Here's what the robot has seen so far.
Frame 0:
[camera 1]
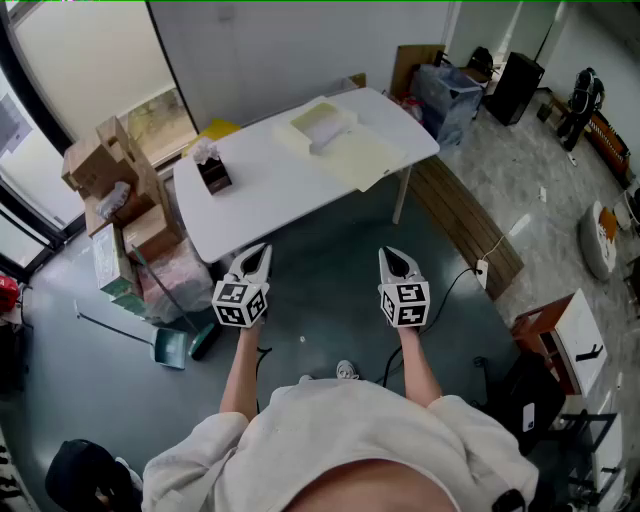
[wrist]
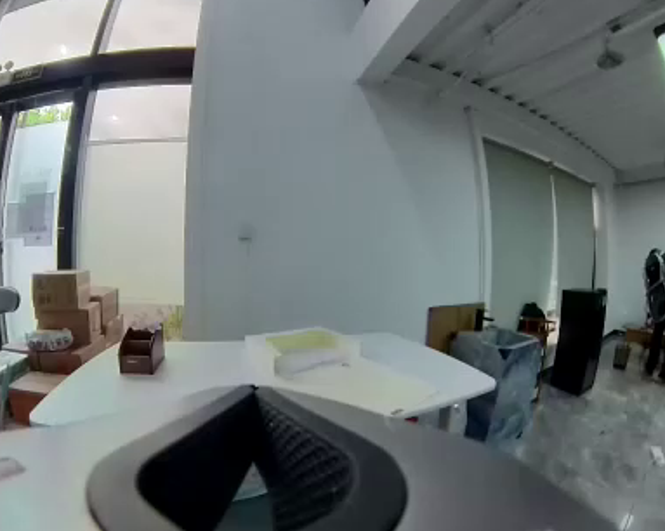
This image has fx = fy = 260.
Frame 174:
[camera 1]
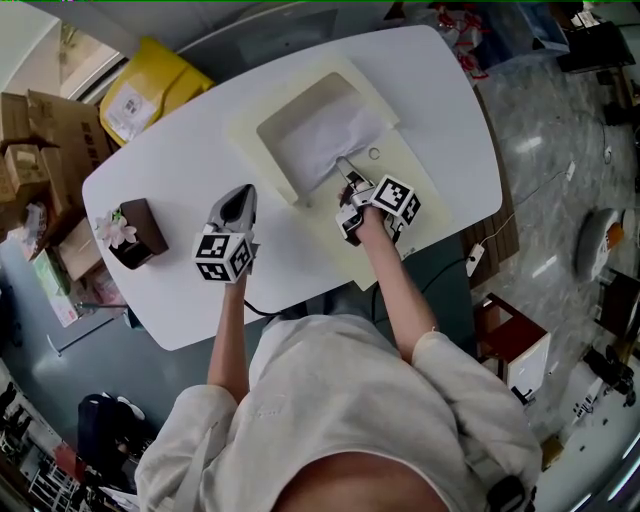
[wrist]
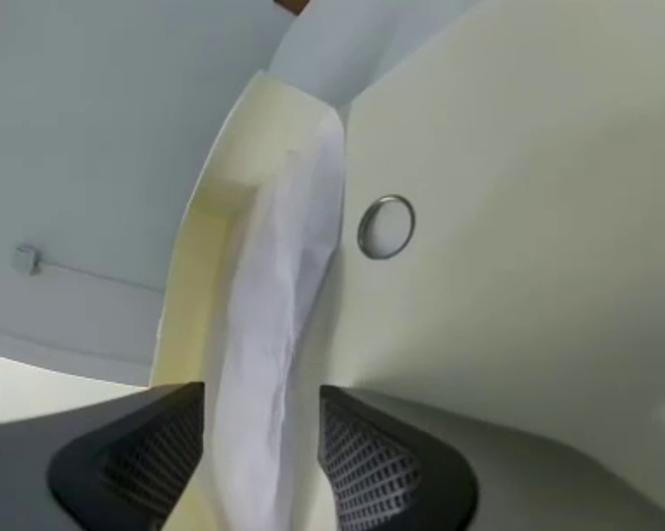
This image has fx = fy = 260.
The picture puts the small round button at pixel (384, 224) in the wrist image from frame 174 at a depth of 0.12 meters.
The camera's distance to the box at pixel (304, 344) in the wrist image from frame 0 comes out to 0.96 meters.
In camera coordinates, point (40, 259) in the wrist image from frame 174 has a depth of 0.50 meters.
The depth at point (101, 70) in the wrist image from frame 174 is 0.52 meters.
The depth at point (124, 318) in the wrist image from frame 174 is 0.69 meters.
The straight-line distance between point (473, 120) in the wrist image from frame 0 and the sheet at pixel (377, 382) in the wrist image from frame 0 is 2.49 meters.
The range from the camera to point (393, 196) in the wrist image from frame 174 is 0.12 meters.
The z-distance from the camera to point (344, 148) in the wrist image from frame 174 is 0.15 meters.
